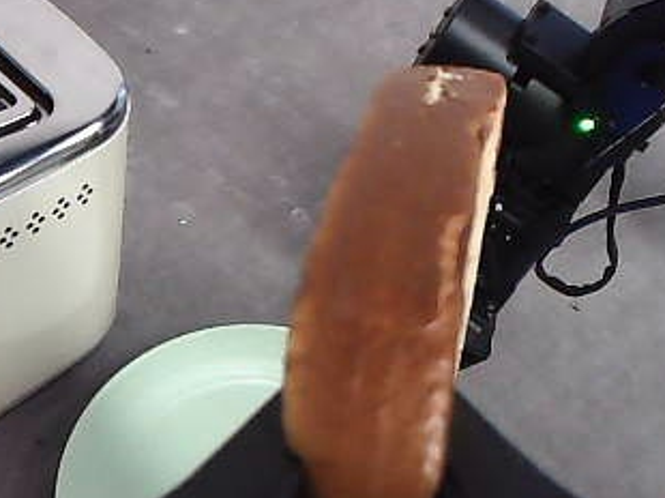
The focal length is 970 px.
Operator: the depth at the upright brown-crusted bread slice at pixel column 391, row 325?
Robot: It's roughly 9.1 cm from the lens.
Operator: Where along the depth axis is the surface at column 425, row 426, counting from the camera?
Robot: That's 9.3 cm.
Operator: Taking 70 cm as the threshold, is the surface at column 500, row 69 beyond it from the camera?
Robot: no
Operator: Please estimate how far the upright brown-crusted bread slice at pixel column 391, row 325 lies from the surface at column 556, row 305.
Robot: 57.6 cm
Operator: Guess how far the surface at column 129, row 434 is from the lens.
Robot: Its depth is about 52.4 cm.
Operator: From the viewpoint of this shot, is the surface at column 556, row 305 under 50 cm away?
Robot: no
